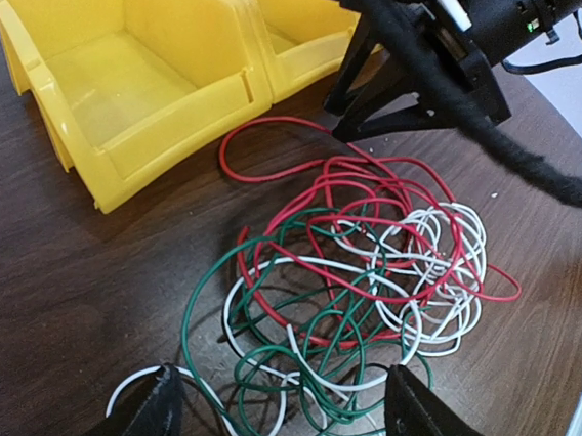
(1) L/R offset to the yellow divided tray at <142, 54> from the tips? Use metres. Just the number. Positive means left.
Solution: +0.112
(2) Project the fingertip-to-yellow divided tray at <142, 54> vector onto the approach axis: how long is it? Use metres. Just the number.
Solution: 0.205
(3) Find how much the yellow divided tray at <142, 54> is above or below the end effector axis, per the wrist camera. Use metres. Just the number. Use signs: + is down.
Solution: -0.097
